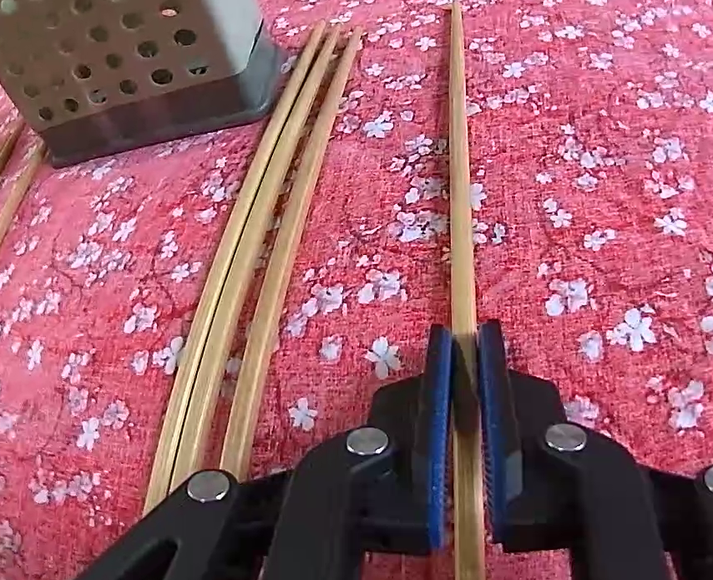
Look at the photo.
Q: What's the camera depth reading for the spot at <255, 456>? Measure in m. Round it.
A: 0.13 meters
Q: In this photo, does the spot at <594, 251> lie less than 0.18 meters from the point the shot was taken from?
A: Yes
Q: The spot at <563, 18> from the spot at <594, 251>, distance? Measure in m. Round it.
A: 0.13 meters
Q: If I'm looking through this camera, how far away is the spot at <199, 161>? Measure in m. Round it.
A: 0.20 meters
Q: Which lies at a shorter distance from the camera: the spot at <574, 524> or the spot at <163, 204>?
A: The spot at <574, 524>
Q: what is distance between the spot at <574, 524> and the spot at <85, 252>
Measure in m. Round it.
A: 0.19 meters
